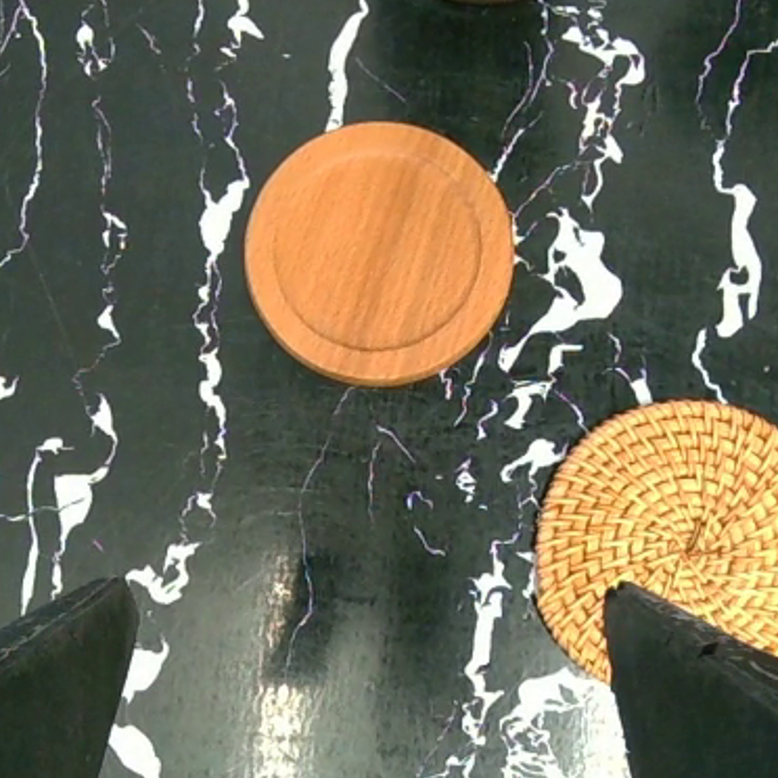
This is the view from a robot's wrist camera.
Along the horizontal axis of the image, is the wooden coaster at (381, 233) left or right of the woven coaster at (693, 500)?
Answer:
Left
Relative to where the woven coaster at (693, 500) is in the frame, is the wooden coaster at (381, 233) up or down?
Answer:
Up
